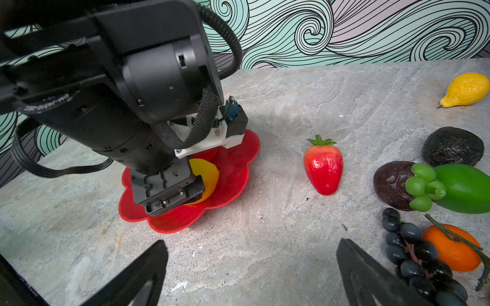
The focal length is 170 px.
Input: Pulling the strawberry at (323,169) toward the side edge of the photo it's closest to: left or right?
Output: right
Input: A point one quarter of the way from the strawberry at (323,169) toward the dark avocado at (451,147) lies on which side of the strawberry at (323,169), left or right?
Output: right
Input: Does moving the dark avocado at (451,147) to the image centre require increasing its x-coordinate?
Output: no
Input: Would the dark brown fruit at (391,185) survive a crop that discards the left half of the image?
Output: yes
